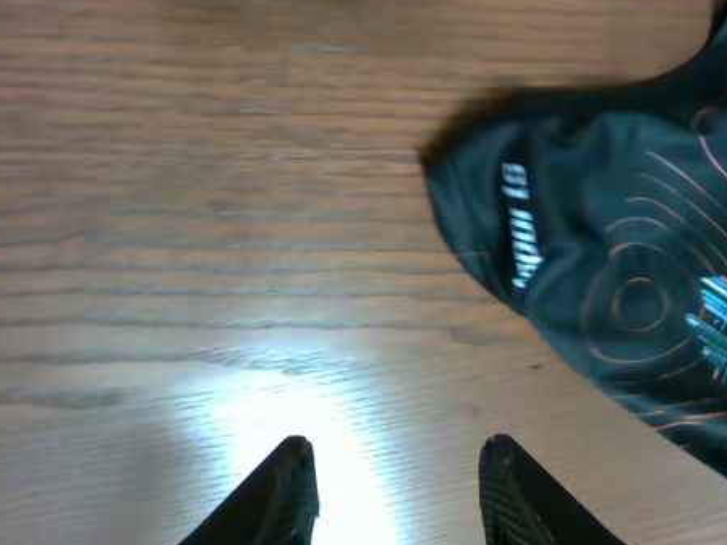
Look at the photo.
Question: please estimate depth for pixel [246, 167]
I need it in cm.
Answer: Approximately 21.1 centimetres

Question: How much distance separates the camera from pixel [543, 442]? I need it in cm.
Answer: Approximately 28.3 centimetres

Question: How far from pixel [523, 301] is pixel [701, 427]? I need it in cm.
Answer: Approximately 14.0 centimetres

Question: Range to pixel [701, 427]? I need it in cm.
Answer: Approximately 28.5 centimetres

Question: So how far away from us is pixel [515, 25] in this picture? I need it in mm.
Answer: Approximately 221 millimetres

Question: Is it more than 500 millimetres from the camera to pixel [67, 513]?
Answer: No

